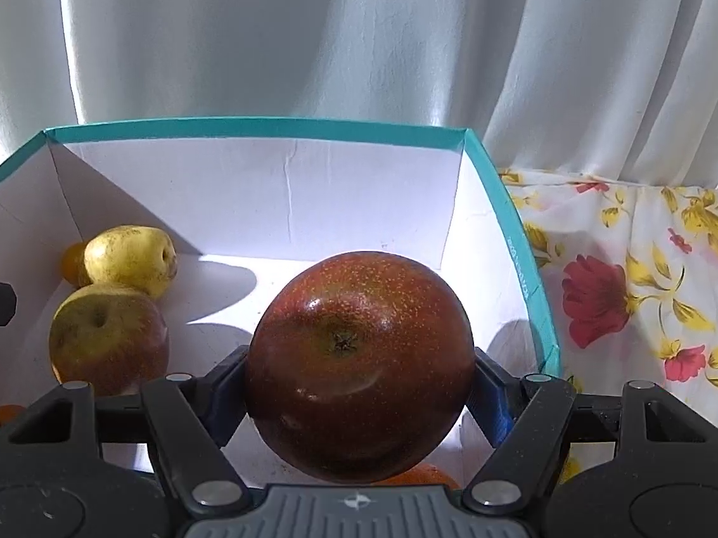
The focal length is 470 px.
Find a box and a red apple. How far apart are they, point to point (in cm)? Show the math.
Box: pixel (253, 199), depth ≈ 29.9 cm
Red apple: pixel (359, 370), depth ≈ 10.0 cm
Offset across the image ≈ 8.6 cm
Depth offset = 29.9 − 10.0 = 19.9 cm
Straight-line distance = √(offset across the image² + depth offset²) = √(8.6² + 19.9²) = 21.7 cm
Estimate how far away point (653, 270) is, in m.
0.321
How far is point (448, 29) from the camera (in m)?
0.319
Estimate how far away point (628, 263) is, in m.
0.328
